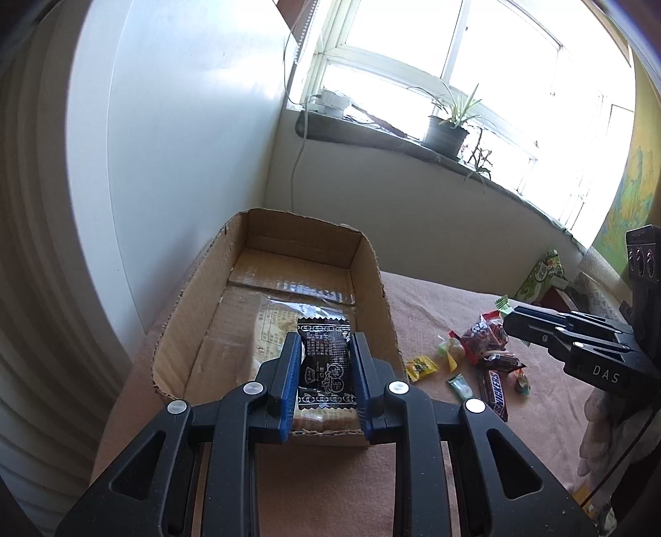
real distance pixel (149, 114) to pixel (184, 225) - 5.8 inches.
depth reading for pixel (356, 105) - 37.6 inches.
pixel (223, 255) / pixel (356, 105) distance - 41.1 inches.
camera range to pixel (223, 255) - 10.3 inches.
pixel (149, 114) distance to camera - 5.0 inches.
